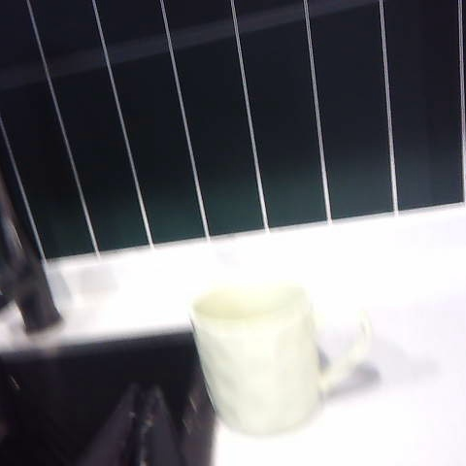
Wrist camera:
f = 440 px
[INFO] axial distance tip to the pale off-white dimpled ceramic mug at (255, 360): 143 mm.
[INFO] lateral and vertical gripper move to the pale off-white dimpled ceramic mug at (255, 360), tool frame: Right: 49 mm / down: 144 mm.
